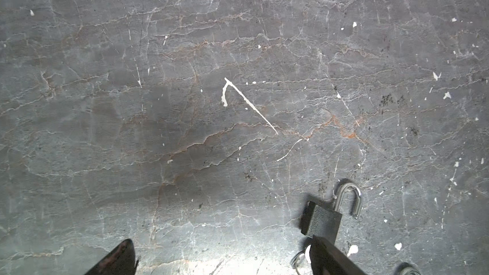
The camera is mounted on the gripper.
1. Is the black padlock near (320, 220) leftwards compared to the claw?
No.
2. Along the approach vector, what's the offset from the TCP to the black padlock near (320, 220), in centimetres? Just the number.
6.0
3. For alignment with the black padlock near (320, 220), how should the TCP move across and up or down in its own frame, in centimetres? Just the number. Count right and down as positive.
8.6, 4.5
